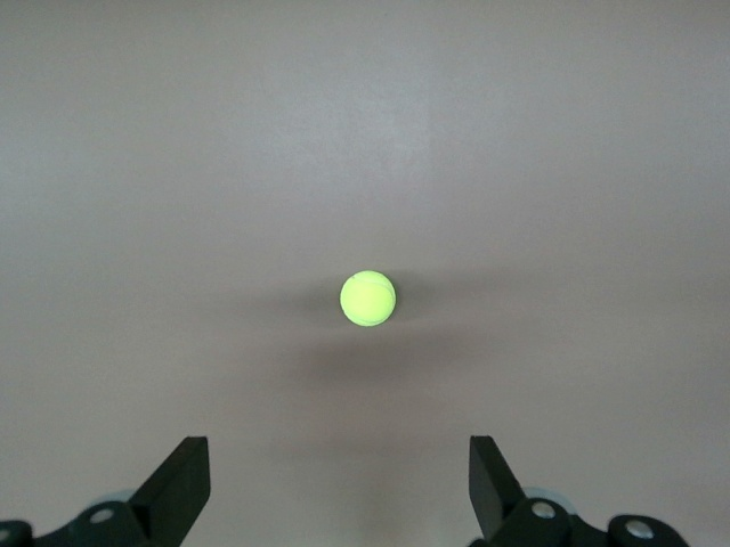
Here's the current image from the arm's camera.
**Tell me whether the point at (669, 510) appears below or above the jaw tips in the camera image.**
Below.

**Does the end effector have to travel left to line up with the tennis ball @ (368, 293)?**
no

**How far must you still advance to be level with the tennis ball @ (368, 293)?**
About 31.9 centimeters.

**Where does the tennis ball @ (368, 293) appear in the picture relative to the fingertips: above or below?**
Above.

